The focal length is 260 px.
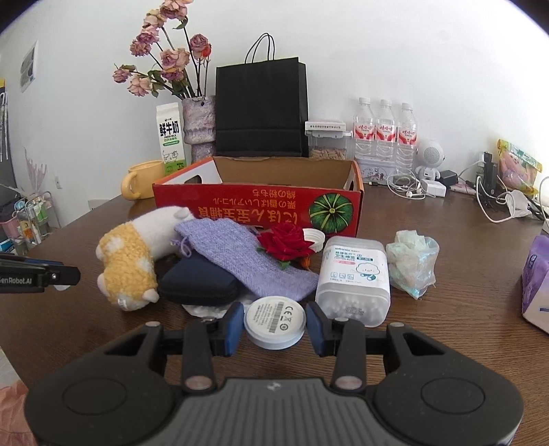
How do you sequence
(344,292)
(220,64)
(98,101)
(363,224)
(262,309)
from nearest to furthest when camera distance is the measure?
(262,309) < (344,292) < (363,224) < (220,64) < (98,101)

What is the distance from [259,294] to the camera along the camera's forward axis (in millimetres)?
199

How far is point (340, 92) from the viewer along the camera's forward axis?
616 mm

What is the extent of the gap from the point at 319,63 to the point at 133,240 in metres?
0.69

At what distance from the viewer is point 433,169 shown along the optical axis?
0.60m

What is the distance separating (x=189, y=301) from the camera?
196mm

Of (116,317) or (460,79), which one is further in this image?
(460,79)

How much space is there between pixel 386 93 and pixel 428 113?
0.14 m

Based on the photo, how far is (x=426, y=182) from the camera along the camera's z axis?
0.54 m

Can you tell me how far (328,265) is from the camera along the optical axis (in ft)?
0.73

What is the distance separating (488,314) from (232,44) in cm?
90.7

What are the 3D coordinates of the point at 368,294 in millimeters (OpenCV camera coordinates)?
(74, 37, 192)

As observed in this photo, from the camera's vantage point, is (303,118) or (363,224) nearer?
(363,224)

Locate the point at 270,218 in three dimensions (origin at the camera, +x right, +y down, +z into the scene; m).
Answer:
(-0.006, -0.042, 0.358)

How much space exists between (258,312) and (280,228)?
0.561 feet

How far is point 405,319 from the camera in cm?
21.2

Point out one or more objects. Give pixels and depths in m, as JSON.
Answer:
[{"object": "round white disc", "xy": [274, 322], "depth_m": 0.121}]

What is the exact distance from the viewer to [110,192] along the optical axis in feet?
3.53
